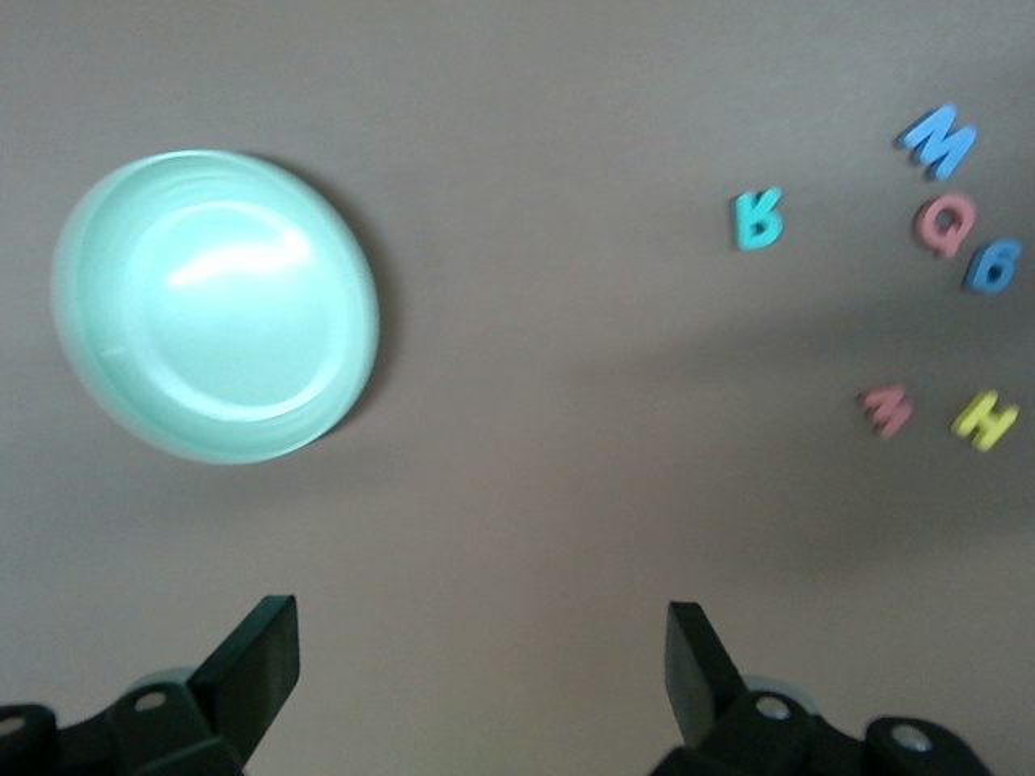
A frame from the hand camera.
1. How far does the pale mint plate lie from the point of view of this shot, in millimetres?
Approx. 415 mm.
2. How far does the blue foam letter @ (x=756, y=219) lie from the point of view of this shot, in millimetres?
Approx. 399 mm.
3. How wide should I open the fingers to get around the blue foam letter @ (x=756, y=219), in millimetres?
Approx. 30 mm.
